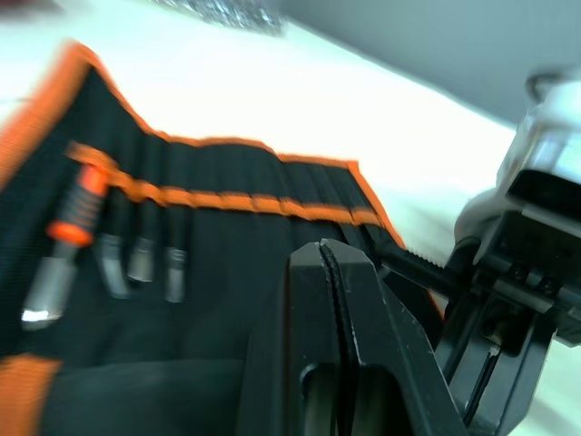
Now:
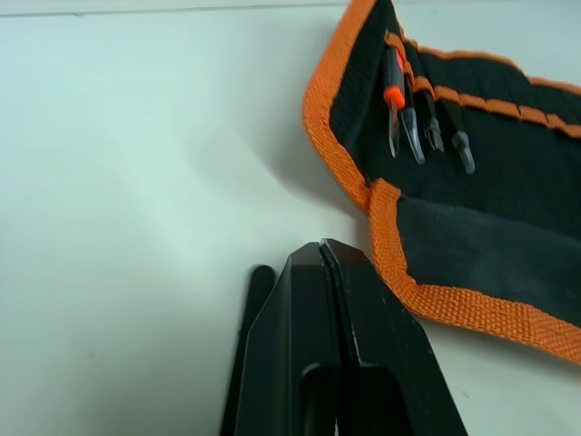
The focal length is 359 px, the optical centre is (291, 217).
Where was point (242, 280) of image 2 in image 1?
out of view
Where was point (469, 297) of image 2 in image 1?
out of view
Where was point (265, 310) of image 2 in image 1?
on the gripper
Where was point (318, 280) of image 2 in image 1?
on the gripper
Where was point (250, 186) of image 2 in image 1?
out of view
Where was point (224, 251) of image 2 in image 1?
out of view
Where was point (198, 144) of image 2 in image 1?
out of view
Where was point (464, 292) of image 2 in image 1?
out of view
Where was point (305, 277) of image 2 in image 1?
on the gripper
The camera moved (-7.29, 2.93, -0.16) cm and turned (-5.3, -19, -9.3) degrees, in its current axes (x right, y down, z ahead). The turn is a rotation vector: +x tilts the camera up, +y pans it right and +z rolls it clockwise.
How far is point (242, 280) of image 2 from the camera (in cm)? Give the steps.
Match in image 1: out of view, so can't triangulate
Depth ≈ 10.3 cm
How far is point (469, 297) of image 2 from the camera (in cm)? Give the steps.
Match in image 1: out of view, so can't triangulate
Depth ≈ 9.7 cm
